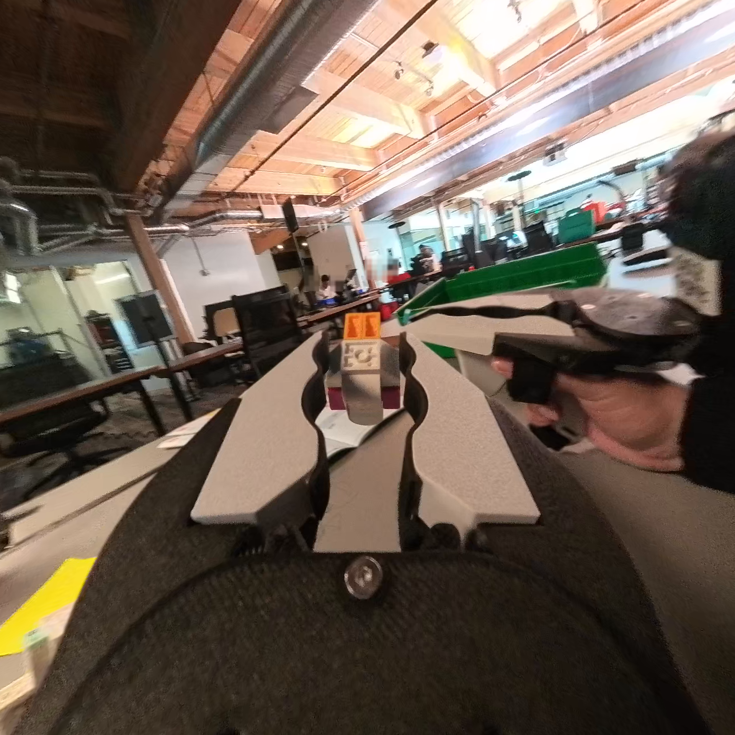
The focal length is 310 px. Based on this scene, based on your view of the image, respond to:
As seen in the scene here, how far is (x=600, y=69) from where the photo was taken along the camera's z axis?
13.371 feet

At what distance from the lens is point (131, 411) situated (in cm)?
468.5

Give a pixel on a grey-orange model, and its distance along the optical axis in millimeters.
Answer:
[361,361], 126 millimeters

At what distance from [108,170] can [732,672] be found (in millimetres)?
5774

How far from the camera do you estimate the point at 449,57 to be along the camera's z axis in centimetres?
360.4

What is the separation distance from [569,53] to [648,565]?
22.572 ft

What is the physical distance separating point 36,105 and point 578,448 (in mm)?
4531

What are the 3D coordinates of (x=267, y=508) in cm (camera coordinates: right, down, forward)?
(-2.1, 2.9, 6.4)

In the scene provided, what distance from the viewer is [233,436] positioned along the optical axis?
0.265 ft

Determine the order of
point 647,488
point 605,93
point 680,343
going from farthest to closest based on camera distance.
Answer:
1. point 605,93
2. point 647,488
3. point 680,343

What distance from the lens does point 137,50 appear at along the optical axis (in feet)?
8.817

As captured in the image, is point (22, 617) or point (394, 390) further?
point (22, 617)

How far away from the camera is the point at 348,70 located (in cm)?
393.2

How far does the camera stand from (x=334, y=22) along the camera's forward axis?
6.961ft

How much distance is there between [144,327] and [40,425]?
1.197 meters

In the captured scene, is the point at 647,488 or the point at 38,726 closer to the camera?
the point at 38,726

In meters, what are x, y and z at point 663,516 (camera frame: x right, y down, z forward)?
(0.162, 0.082, 0.169)

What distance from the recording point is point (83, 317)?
4.913m
